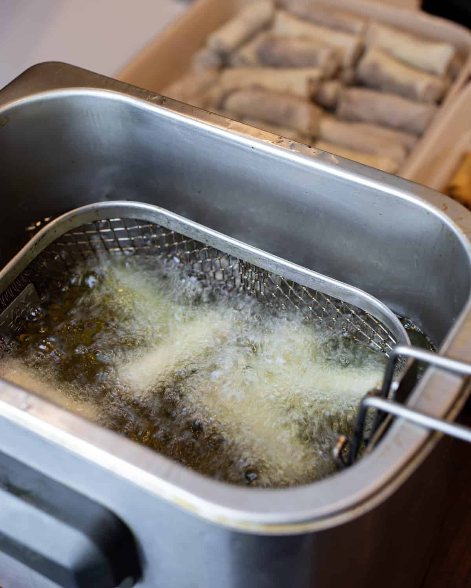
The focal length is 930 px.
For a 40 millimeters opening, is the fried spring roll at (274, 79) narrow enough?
yes
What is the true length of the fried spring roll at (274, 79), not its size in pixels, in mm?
About 93 millimeters, I think.
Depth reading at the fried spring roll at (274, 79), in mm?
888 millimeters or so.
